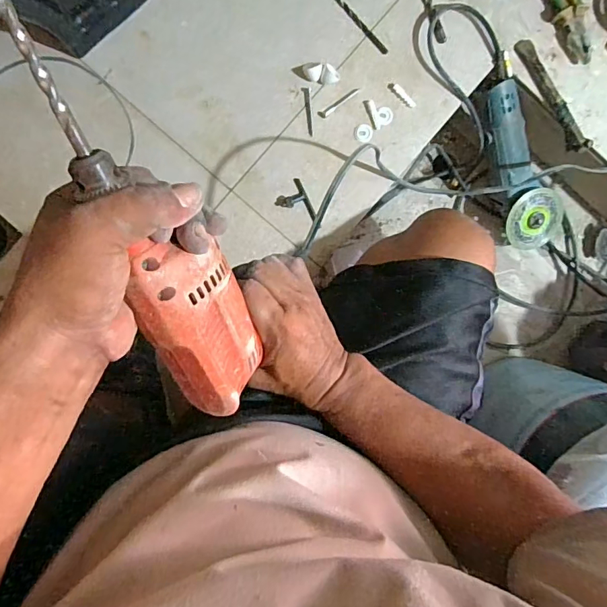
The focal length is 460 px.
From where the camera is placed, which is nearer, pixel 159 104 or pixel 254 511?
pixel 254 511

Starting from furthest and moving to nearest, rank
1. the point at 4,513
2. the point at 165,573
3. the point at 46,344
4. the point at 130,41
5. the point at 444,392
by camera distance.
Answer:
1. the point at 130,41
2. the point at 444,392
3. the point at 165,573
4. the point at 4,513
5. the point at 46,344

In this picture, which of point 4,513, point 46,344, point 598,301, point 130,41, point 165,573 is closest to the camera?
point 46,344

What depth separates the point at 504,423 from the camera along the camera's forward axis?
0.637m

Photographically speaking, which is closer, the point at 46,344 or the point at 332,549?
the point at 46,344

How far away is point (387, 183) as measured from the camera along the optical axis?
2.111ft

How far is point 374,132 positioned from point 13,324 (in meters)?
0.535

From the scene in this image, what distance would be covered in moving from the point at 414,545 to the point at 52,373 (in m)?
0.267

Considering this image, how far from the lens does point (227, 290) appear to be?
0.320 metres

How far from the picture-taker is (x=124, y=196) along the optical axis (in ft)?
0.782

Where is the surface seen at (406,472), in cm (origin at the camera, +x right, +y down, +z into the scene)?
(8.5, 13.5, 38.9)

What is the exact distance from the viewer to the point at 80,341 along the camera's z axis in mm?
250

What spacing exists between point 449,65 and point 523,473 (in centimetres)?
55.8

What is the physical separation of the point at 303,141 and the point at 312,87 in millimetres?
77

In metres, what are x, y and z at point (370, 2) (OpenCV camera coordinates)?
(0.096, -0.436, 0.609)

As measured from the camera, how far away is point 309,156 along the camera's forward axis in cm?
63.2

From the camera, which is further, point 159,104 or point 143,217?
point 159,104

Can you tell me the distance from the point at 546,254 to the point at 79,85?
78.6 centimetres

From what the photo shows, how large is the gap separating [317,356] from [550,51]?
1.949ft

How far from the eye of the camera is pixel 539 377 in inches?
28.01

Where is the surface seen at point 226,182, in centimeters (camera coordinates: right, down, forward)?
(-10.9, -17.4, 63.0)

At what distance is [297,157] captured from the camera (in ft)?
2.072

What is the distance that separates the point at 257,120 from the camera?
0.621 metres
